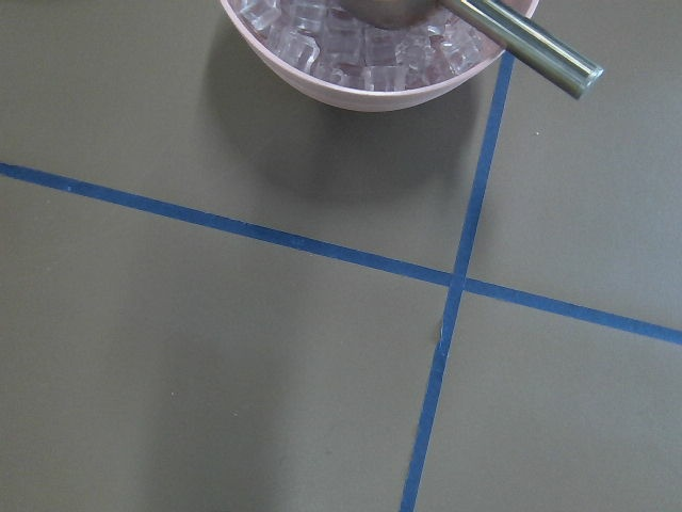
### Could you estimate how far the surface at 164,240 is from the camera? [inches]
13.9 inches.

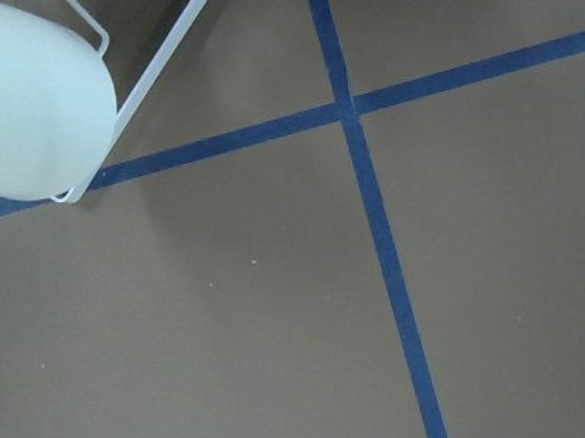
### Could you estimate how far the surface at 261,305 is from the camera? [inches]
14.4 inches.

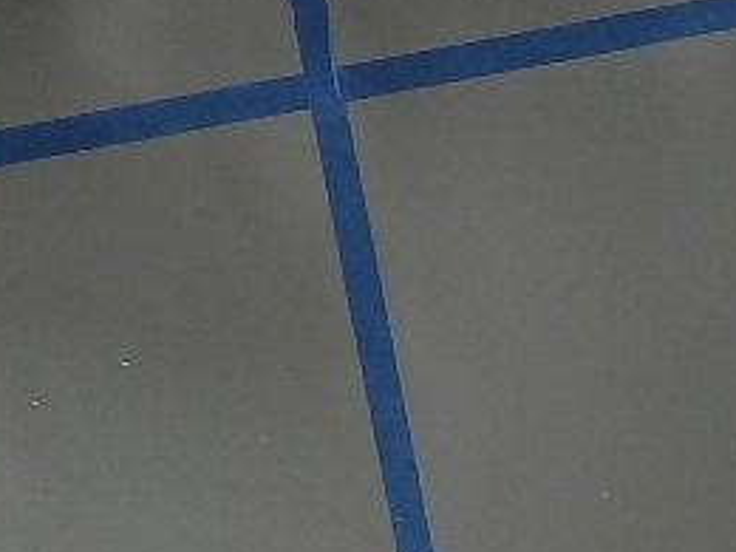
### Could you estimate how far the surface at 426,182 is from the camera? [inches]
14.3 inches.

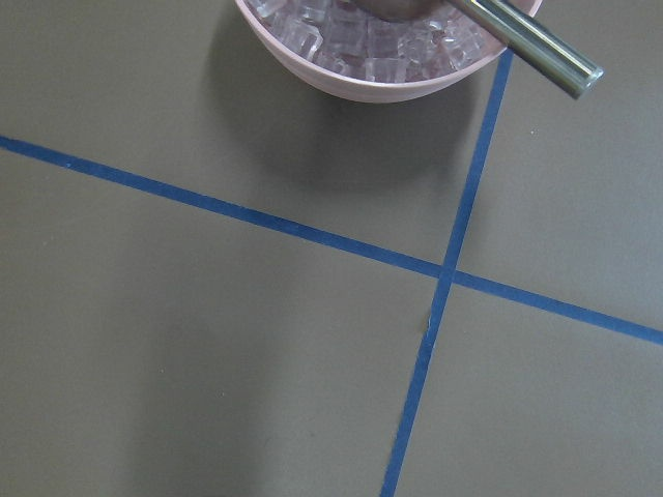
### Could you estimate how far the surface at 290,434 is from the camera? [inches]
13.5 inches.

